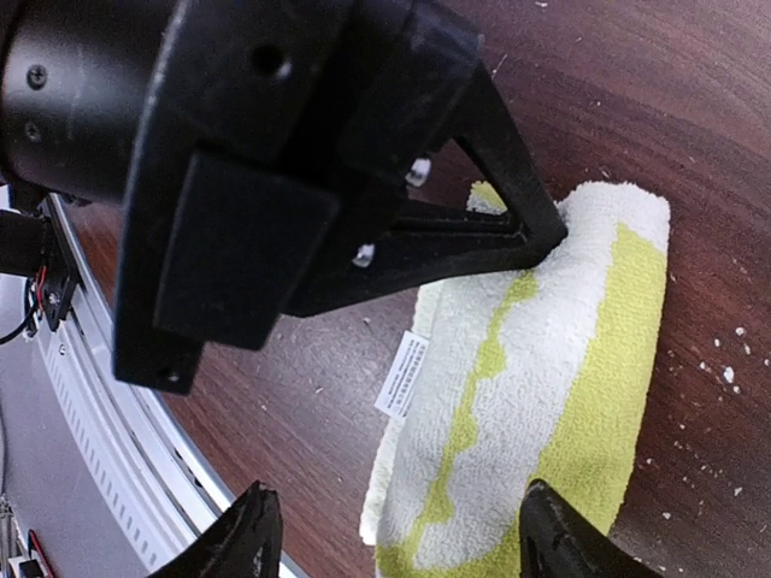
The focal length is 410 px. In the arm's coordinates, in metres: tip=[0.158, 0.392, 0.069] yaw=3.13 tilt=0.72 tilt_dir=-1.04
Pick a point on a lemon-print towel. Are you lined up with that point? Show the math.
Lemon-print towel: at (531, 385)
Where the gripper would land if lowered straight down: (414, 493)
Offset right in the picture ≈ 0.031 m
Offset up in the picture ≈ 0.028 m
Picture right, in the arm's axes = (cos(yaw), sin(yaw)) = (cos(3.13), sin(3.13)) = (-1.000, 0.012)
Picture up, in the arm's axes = (-sin(yaw), cos(yaw)) = (-0.012, -1.000)
Move = offset right × picture right + offset up × picture up = 0.031 × (-1.000, 0.012) + 0.028 × (-0.012, -1.000) = (-0.031, -0.028) m
Goal = tip + move = (0.158, 0.392) + (-0.031, -0.028) = (0.127, 0.364) m
Length of the move = √((-0.031)² + (-0.028)²) = 0.042 m
Lined up (within 0.02 m)? 0.042 ≥ 0.02, so no
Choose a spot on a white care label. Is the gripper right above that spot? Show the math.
White care label: at (394, 397)
Where the gripper would land if lowered straight down: (414, 493)
Offset right in the picture ≈ -0.026 m
Offset up in the picture ≈ 0.022 m
Picture right, in the arm's axes = (cos(yaw), sin(yaw)) = (cos(3.13), sin(3.13)) = (-1.000, 0.012)
Picture up, in the arm's axes = (-sin(yaw), cos(yaw)) = (-0.012, -1.000)
Move = offset right × picture right + offset up × picture up = -0.026 × (-1.000, 0.012) + 0.022 × (-0.012, -1.000) = (0.026, -0.022) m
Goal = tip + move = (0.158, 0.392) + (0.026, -0.022) = (0.184, 0.370) m
Length of the move = √(0.026² + (-0.022)²) = 0.034 m
Lined up (within 0.02 m)? 0.034 ≥ 0.02, so no
